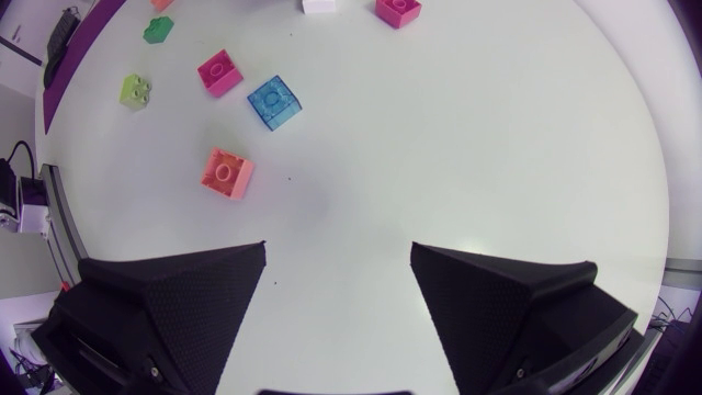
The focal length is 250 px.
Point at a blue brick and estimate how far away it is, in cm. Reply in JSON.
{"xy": [275, 101], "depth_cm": 18.0}
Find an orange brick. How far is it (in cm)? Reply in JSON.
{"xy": [227, 172], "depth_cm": 18.3}
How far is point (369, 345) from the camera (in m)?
0.17
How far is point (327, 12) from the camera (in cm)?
20.8
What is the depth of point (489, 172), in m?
0.19
